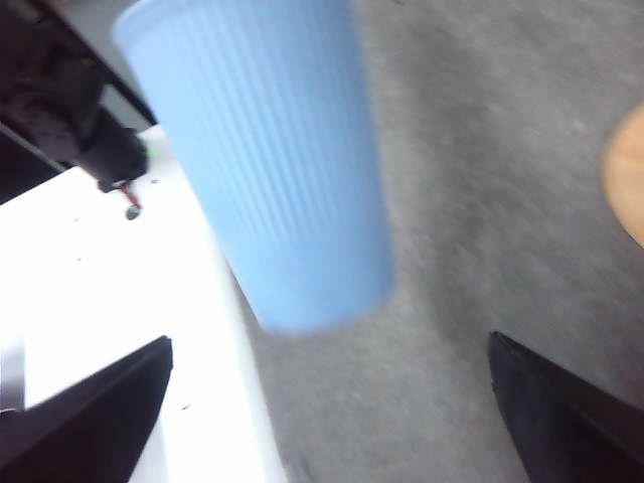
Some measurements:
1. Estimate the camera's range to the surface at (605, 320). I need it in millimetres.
approx. 285 millimetres
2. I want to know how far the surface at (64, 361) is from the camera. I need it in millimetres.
approx. 392 millimetres
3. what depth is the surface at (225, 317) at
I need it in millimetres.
approx. 365 millimetres
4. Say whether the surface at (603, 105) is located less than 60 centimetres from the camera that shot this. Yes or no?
yes
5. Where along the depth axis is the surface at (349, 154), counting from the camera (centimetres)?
approx. 13.3 centimetres
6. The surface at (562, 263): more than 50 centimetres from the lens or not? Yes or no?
no
